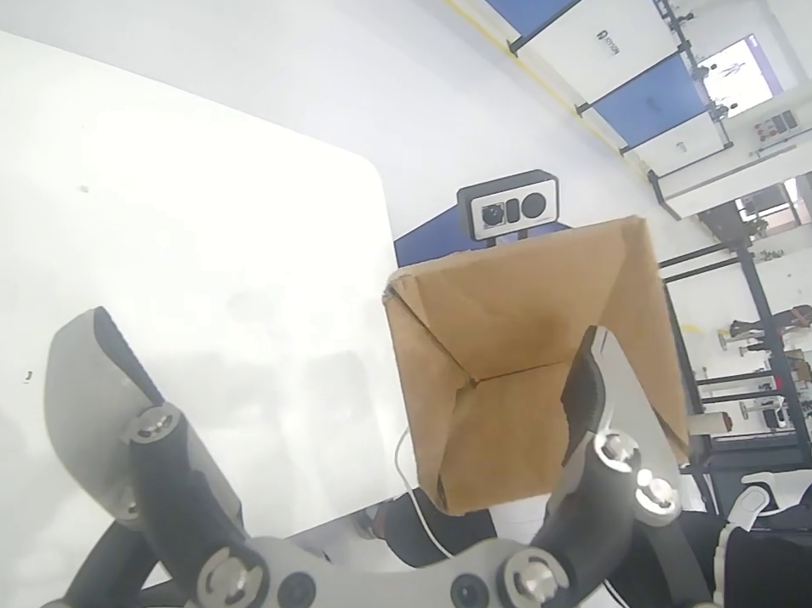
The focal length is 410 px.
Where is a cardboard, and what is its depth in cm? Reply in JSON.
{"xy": [487, 329], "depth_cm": 13.9}
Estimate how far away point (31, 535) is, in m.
0.329
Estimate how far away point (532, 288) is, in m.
0.137
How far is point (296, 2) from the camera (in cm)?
189.6
